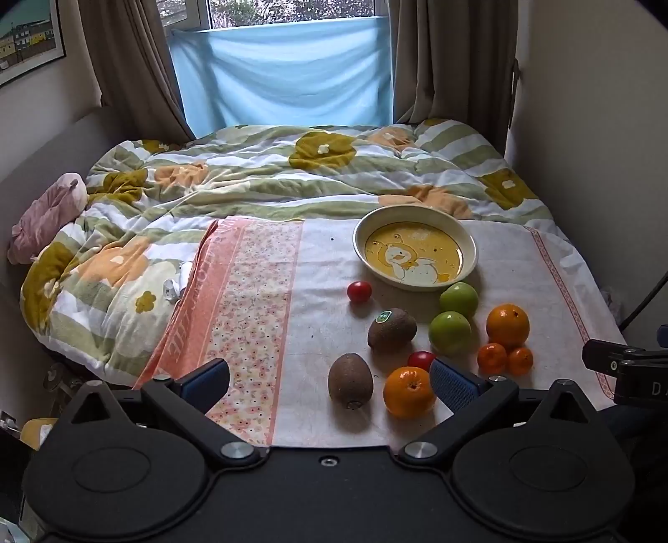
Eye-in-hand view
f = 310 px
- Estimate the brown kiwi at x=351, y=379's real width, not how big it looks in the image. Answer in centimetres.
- Approximately 4.9 cm.
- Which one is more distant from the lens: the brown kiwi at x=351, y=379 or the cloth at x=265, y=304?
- The cloth is further.
